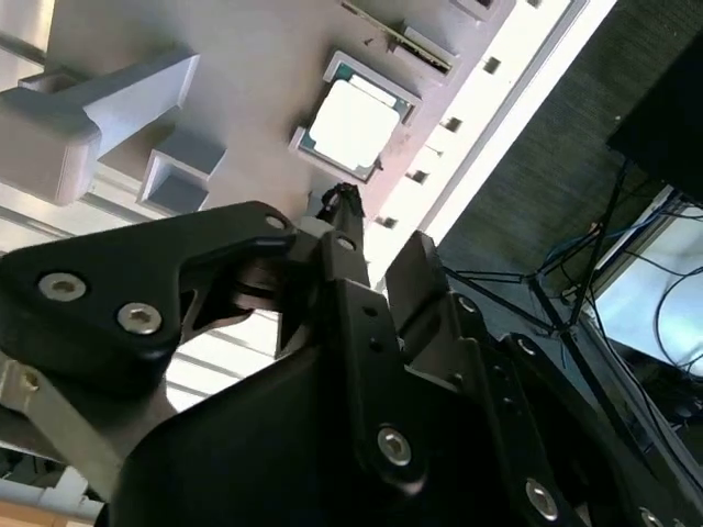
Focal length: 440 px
Quick check: how far is the spot at column 209, row 192 from the cpu at column 354, row 122? Tell me briefly. -> Close to 11.0 centimetres.
What's the depth to the cpu at column 354, row 122? Tell me briefly. -> 25.2 centimetres or so.
Of the two, the spot at column 326, row 309 and the spot at column 209, row 192, which is closest to the camera? Answer in a sentence. -> That would be the spot at column 326, row 309.
